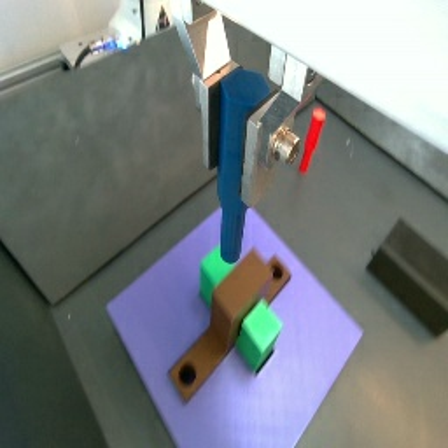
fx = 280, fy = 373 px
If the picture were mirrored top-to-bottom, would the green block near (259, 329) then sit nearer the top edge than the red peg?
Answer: yes
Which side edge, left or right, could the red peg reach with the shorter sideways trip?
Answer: right
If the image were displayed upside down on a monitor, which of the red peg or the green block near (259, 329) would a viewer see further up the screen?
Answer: the green block
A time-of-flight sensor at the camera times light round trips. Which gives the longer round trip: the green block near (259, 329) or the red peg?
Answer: the red peg
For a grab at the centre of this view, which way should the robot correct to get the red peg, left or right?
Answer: right
